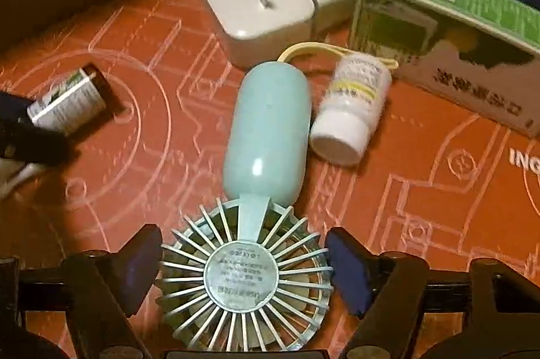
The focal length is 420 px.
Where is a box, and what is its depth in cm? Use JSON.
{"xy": [469, 43], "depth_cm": 16.7}
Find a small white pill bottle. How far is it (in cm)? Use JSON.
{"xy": [353, 102], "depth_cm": 17.6}
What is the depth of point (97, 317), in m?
0.069
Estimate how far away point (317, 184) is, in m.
0.186
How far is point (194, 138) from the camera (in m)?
0.202
